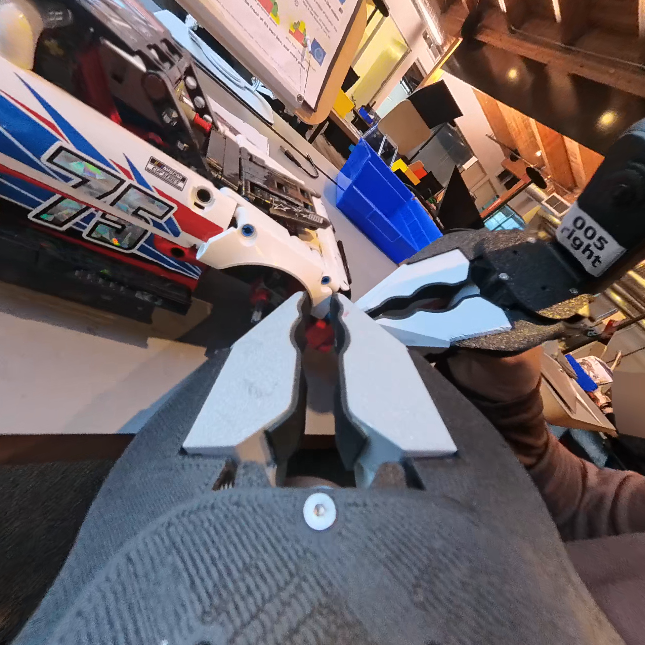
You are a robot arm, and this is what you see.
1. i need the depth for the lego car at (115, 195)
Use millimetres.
93
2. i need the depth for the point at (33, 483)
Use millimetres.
534
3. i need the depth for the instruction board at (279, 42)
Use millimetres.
446
